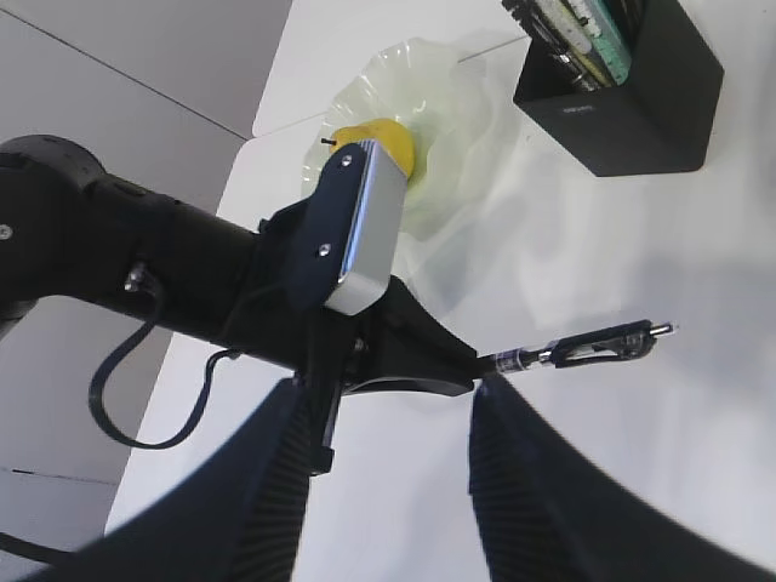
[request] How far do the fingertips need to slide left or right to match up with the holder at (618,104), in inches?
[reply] Right 5.2 inches.
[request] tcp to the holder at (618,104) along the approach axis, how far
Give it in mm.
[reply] 229 millimetres.
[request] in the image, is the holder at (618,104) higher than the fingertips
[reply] Yes.
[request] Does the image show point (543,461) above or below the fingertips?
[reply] Below.
